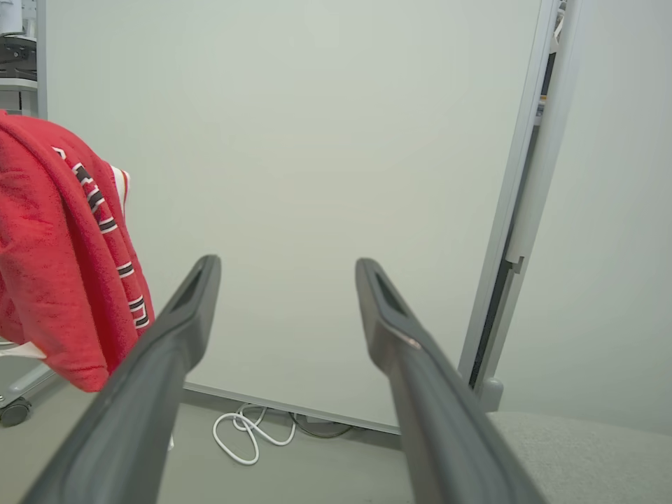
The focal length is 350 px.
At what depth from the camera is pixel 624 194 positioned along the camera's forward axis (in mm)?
636

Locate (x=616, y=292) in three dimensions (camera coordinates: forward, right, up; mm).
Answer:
(678, 512, -74)

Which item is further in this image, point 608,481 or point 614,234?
point 614,234

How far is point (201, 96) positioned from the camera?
2.096 feet

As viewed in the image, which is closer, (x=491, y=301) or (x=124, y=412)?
(x=124, y=412)

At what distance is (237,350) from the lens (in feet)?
2.519

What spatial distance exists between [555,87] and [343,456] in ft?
2.740

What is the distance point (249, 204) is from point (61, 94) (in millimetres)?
480

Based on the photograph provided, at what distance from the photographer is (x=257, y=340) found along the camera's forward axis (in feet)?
2.488

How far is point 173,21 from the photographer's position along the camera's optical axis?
23.96 inches

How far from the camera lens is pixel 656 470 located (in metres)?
0.374

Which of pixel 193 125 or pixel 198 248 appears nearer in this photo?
pixel 193 125

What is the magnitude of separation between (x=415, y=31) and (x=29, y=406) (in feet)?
3.654

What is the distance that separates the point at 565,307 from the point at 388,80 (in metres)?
0.539

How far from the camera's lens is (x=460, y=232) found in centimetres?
67.5

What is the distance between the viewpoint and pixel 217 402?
2.810ft

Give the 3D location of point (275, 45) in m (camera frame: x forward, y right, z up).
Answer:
(0.611, -0.112, 0.381)

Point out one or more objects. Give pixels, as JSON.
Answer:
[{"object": "hanging garment", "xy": [42, 266]}, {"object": "white cable coil", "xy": [247, 436]}]
